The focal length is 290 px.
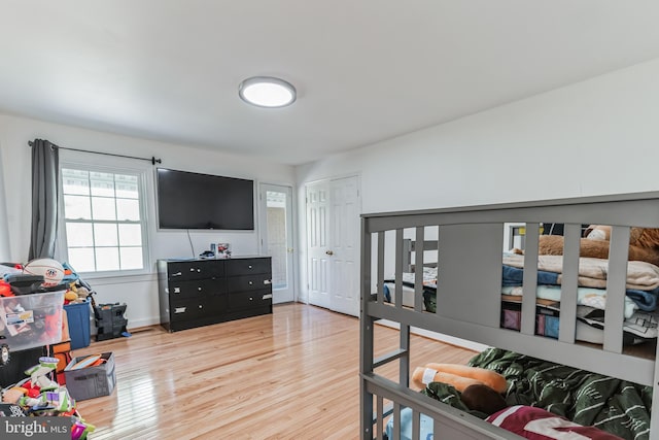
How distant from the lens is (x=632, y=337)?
2.36ft

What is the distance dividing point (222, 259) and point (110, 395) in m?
1.89

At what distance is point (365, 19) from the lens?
1.54 metres

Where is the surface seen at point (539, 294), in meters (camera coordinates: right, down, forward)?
(0.62, 0.22, 0.85)

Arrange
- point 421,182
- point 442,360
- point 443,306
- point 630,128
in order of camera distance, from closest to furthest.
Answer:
point 443,306, point 630,128, point 442,360, point 421,182

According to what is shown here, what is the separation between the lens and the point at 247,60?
1913 mm

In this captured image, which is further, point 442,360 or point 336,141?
point 336,141

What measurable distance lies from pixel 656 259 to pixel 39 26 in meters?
3.18

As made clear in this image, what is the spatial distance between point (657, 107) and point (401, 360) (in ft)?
7.84

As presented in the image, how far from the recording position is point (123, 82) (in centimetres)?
217

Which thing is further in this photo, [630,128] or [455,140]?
[455,140]

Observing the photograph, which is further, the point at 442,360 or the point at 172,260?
the point at 172,260

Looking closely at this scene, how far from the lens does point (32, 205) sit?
116 inches

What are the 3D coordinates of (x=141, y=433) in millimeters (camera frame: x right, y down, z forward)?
(-1116, 1266, 1704)

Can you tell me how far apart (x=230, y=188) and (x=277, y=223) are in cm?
101

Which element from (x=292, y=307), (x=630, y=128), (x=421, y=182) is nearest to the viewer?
(x=630, y=128)

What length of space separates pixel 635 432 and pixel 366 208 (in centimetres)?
309

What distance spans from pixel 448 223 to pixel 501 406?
824 mm

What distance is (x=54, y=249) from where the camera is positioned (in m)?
3.03

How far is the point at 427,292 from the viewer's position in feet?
3.73

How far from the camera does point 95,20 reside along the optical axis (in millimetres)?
1525

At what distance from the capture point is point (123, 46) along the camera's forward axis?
5.72 feet

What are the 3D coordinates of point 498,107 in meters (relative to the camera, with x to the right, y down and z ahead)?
(1.58, -1.05, 2.68)
